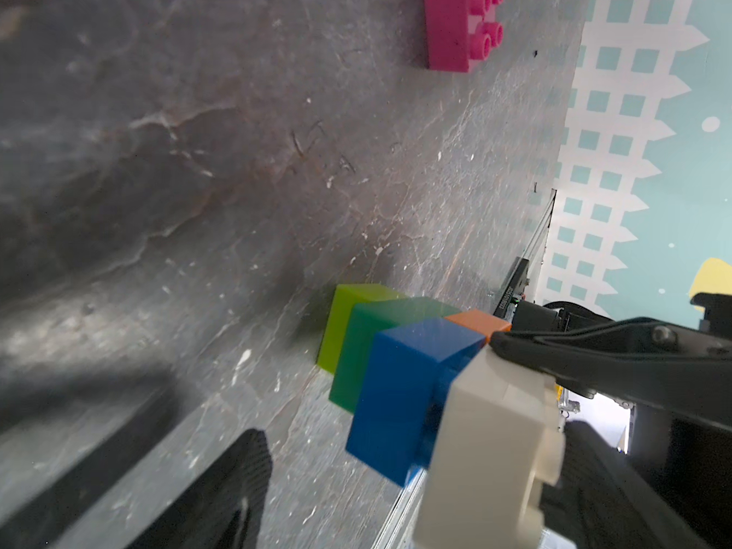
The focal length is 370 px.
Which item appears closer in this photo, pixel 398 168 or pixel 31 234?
pixel 31 234

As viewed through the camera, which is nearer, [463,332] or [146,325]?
[146,325]

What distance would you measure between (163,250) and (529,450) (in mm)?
92

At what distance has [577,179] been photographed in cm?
59.8

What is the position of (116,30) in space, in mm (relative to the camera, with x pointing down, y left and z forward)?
(-41, 44, 68)

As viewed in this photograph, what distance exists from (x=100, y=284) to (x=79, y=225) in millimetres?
12

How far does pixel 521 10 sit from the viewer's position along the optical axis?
0.235 meters

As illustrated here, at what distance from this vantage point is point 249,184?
0.100 metres

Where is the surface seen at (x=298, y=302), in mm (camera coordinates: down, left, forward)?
(8, 22, 131)

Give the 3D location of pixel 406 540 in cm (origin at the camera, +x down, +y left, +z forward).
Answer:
(22.7, -4.0, 35.4)

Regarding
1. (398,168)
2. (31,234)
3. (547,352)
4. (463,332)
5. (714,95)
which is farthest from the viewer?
(714,95)

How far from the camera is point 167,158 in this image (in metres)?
0.082

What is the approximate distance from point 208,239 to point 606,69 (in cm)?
63.3

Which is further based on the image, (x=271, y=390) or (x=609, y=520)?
(x=271, y=390)

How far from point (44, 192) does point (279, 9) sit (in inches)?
2.49

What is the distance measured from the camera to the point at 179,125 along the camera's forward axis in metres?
0.082

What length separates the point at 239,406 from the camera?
12.2cm

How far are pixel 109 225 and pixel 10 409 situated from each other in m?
0.034

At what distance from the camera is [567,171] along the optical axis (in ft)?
1.975

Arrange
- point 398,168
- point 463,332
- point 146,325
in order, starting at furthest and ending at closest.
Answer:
point 398,168 > point 463,332 > point 146,325

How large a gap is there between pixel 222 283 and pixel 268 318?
0.073 feet

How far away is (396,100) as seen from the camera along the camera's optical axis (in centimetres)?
14.4

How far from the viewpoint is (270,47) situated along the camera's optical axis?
0.093 metres
